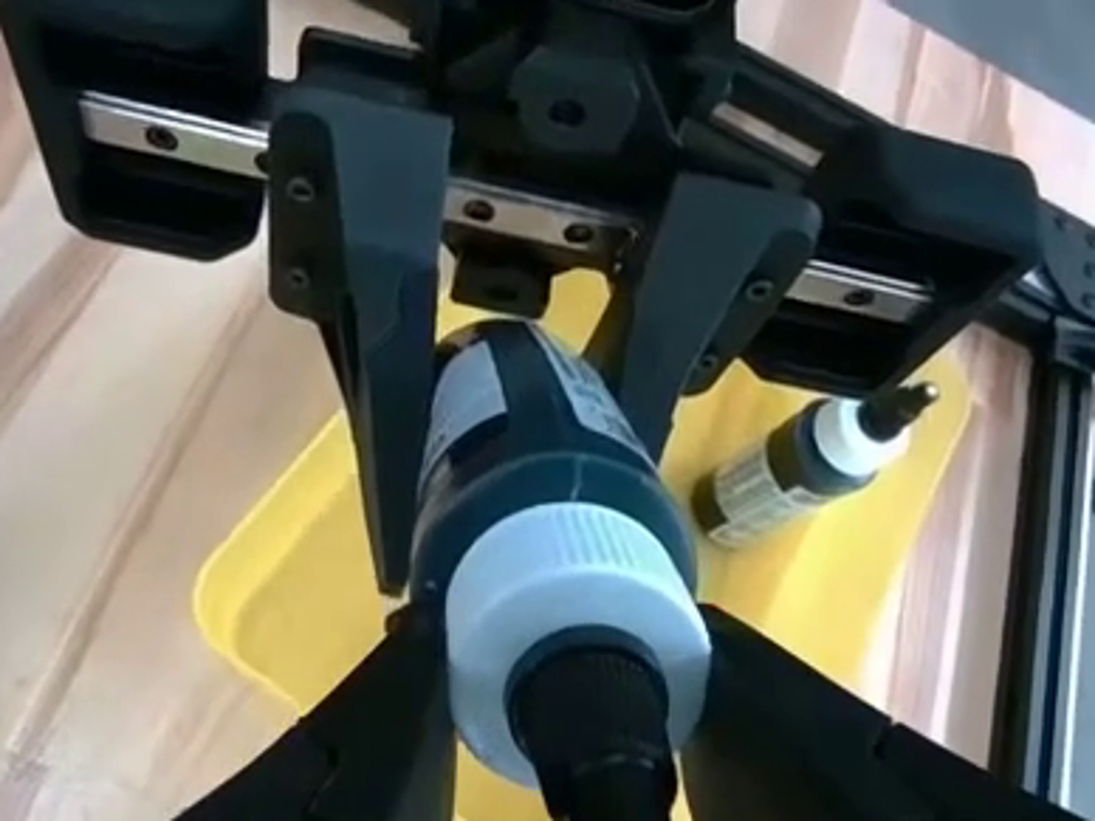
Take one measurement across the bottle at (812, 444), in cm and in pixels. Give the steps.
Physical size ≈ 3.2 cm
Edge pixels: (797, 414), (837, 495)
Size in pixels = √((837 − 797)² + (495 − 414)²) = 90 px
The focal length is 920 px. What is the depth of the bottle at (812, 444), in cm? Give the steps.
Distance = focal length × physical size ÷ size in pixels = 920 × 3.2 ÷ 90 = 32.7 cm
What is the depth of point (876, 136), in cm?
17.1
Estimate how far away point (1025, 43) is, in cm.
202.7
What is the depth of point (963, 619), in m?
0.408
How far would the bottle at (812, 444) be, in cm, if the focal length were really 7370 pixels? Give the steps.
Distance = focal length × physical size ÷ size in pixels = 7370 × 3.2 ÷ 90 = 262.0 cm
